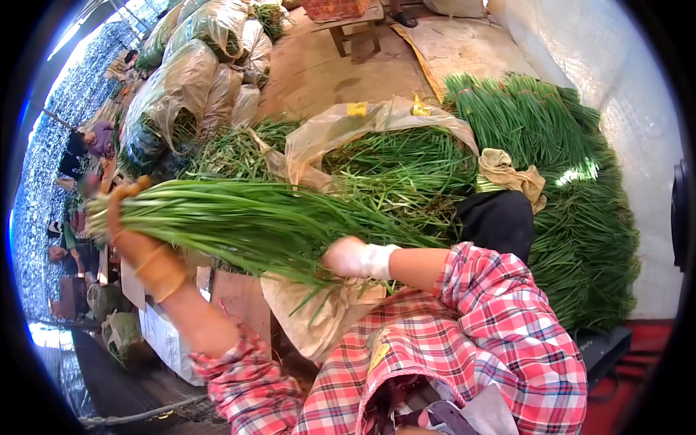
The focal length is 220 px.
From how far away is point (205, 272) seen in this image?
0.649 metres

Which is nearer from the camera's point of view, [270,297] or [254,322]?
[270,297]

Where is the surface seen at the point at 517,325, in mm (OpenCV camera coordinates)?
(164, 107, 152)

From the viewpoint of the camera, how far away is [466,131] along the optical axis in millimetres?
641

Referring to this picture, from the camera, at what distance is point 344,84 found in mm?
1035

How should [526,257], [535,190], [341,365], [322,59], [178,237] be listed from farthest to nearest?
[322,59] → [535,190] → [526,257] → [341,365] → [178,237]

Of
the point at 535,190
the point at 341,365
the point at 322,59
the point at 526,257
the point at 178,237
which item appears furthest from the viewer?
the point at 322,59

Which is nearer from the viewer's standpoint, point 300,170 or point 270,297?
point 270,297

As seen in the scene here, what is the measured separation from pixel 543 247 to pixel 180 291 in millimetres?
884

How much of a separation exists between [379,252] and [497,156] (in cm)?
53.2

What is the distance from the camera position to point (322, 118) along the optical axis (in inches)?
26.30

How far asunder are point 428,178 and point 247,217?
564 mm

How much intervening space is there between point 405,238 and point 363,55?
3.630 ft

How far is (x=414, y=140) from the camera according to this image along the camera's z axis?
2.345 ft

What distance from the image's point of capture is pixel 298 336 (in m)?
0.415

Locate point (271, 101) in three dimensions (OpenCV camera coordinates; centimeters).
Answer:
(-46.9, -67.8, 113.0)

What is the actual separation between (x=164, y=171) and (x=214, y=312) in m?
1.088

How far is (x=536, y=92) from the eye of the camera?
60.5 centimetres

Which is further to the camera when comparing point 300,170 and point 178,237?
point 300,170

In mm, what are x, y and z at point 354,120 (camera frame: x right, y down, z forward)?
(14, -333, 723)

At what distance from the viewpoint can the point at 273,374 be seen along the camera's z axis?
0.224 metres

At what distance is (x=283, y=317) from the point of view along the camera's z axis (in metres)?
0.437

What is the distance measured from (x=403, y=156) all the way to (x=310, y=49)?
1124mm
